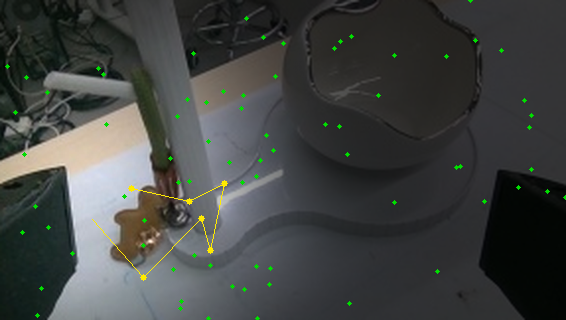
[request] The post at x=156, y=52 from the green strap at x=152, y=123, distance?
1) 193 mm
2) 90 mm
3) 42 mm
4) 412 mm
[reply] 3)
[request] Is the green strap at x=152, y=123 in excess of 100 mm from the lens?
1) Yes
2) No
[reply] 1)
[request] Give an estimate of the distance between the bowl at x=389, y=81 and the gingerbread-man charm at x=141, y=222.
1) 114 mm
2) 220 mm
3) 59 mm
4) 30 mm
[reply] 2)
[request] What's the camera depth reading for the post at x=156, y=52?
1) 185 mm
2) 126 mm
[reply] 1)
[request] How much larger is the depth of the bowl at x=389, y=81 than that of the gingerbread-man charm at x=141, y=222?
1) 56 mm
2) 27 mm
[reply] 1)
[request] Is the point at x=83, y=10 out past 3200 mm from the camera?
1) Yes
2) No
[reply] 2)
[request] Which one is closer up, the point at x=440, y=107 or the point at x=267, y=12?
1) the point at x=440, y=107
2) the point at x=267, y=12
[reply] 1)
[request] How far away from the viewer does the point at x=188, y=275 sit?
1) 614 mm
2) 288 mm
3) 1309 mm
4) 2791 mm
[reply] 2)
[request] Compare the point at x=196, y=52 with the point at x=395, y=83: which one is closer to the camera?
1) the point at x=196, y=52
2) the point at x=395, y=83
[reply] 2)
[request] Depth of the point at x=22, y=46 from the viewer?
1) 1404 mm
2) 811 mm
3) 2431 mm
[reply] 1)
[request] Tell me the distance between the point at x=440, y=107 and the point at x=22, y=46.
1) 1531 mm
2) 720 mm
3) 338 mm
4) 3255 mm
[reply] 1)
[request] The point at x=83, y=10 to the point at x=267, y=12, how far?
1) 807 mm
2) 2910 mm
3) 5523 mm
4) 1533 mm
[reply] 1)
